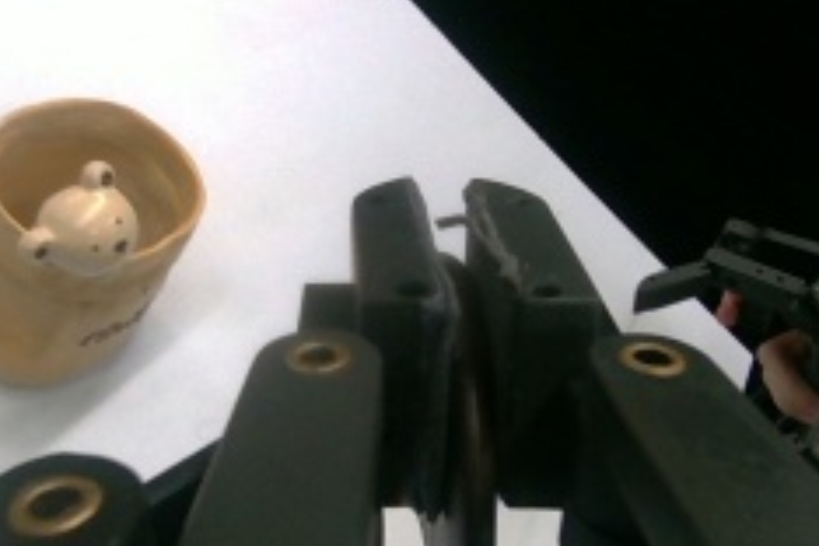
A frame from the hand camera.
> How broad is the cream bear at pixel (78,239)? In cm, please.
2.8
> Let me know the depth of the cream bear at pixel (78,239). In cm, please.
21.5
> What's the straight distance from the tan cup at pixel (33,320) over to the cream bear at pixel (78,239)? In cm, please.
5.1
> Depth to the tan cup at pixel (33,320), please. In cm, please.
25.0
